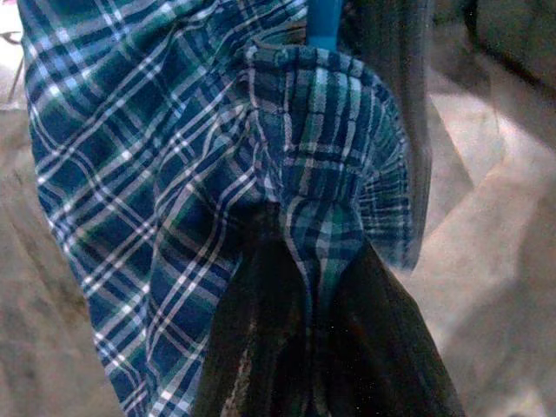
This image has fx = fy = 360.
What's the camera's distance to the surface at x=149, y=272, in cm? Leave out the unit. 11.2
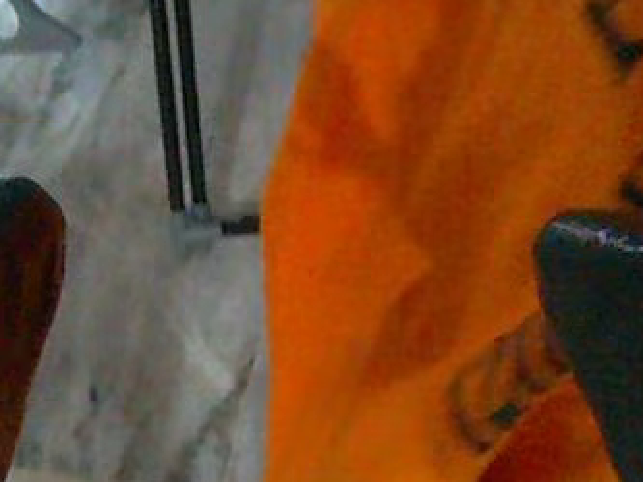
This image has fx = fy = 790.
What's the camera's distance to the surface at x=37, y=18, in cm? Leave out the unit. 92.4
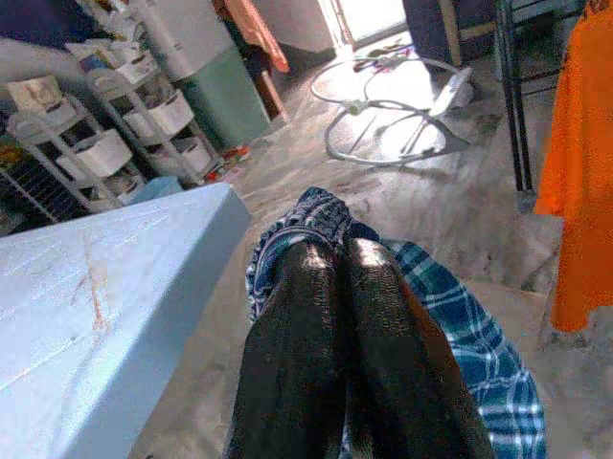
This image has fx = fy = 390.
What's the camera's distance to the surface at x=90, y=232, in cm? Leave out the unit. 44.2
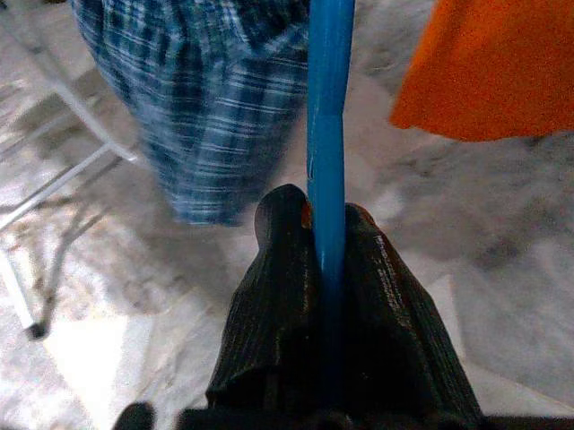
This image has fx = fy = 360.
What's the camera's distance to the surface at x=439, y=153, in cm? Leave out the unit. 90.3
